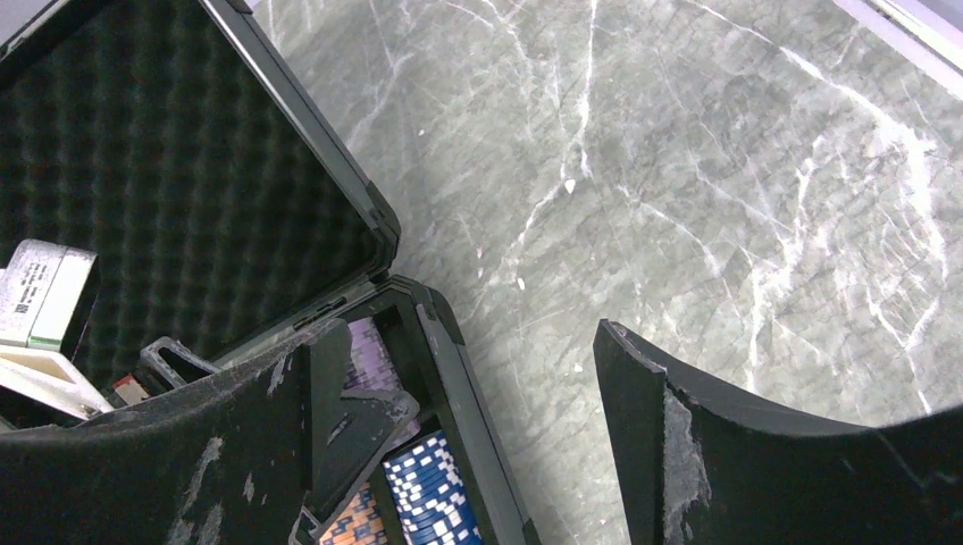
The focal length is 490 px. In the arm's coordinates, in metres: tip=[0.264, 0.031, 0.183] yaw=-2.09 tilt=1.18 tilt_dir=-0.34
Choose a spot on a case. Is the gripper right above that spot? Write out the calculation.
Case: pixel (182, 170)
Where the gripper would land: (593, 370)
Offset right in the image ≈ -0.221 m
Offset up in the image ≈ 0.117 m
Image right, in the arm's axes = (cos(yaw), sin(yaw)) = (cos(-2.09), sin(-2.09)) = (-0.496, -0.868)
Image up, in the arm's axes = (-sin(yaw), cos(yaw)) = (0.868, -0.496)
Move = offset right × image right + offset up × image up = -0.221 × (-0.496, -0.868) + 0.117 × (0.868, -0.496) = (0.211, 0.134) m
Target = tip + move = (0.264, 0.031) + (0.211, 0.134) = (0.475, 0.165) m
Length of the move = √(0.211² + 0.134²) = 0.250 m
Lined up (within 0.02 m)? 0.250 ≥ 0.02, so no
